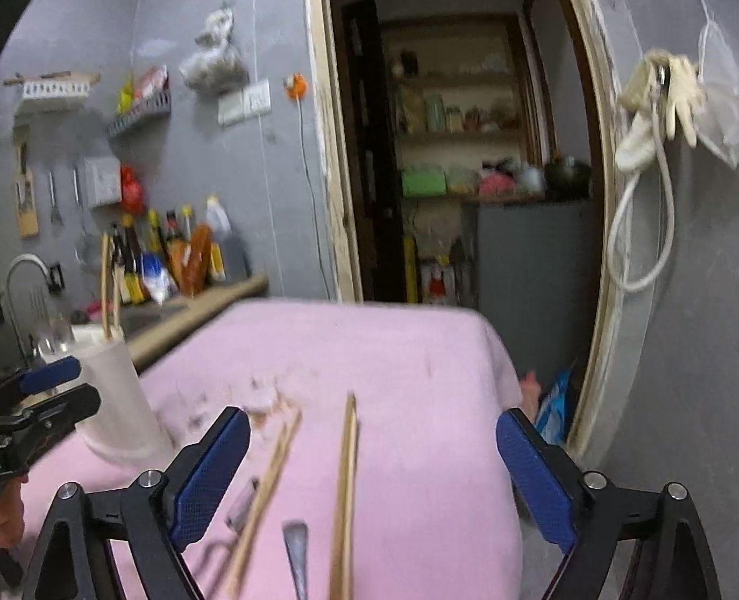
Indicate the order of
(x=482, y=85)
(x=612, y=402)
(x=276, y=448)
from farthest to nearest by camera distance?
(x=482, y=85)
(x=612, y=402)
(x=276, y=448)

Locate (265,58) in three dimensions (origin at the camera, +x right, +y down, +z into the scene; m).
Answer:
(-0.278, -0.657, 0.688)

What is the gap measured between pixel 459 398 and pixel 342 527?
170mm

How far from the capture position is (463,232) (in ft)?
4.67

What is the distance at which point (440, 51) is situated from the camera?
5.330 feet

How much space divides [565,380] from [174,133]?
1.57 meters

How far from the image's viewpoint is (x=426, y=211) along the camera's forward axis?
2.00m

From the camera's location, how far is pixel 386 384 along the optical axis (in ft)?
1.15

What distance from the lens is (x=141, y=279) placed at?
771 mm

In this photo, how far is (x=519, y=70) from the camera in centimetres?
145.1

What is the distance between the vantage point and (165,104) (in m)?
0.77

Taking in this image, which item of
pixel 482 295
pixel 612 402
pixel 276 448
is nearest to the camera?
pixel 276 448

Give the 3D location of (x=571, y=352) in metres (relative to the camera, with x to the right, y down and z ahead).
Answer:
(0.790, 0.194, 1.106)

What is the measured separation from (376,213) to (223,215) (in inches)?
35.24

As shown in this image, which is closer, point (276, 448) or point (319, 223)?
point (276, 448)

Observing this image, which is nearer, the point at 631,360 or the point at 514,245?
the point at 631,360

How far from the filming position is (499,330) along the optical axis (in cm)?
116.6

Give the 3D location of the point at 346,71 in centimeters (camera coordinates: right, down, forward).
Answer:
(-6.6, -65.3, 78.0)

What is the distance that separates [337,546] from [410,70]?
2.19 m

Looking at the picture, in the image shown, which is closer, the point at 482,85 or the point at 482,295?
the point at 482,295

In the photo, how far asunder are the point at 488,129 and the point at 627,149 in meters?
1.42

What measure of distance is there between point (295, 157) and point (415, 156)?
135.3 centimetres

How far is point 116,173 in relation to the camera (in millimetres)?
781
